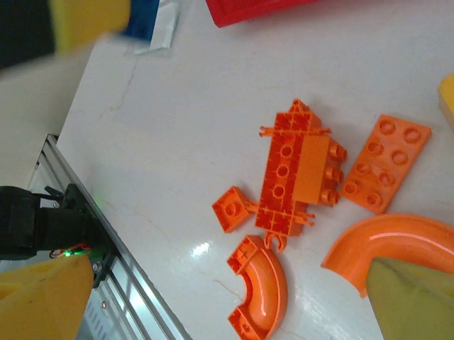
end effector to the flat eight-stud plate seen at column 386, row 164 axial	98 millimetres.
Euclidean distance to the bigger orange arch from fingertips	130 millimetres.
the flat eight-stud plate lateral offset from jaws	104 millimetres right.
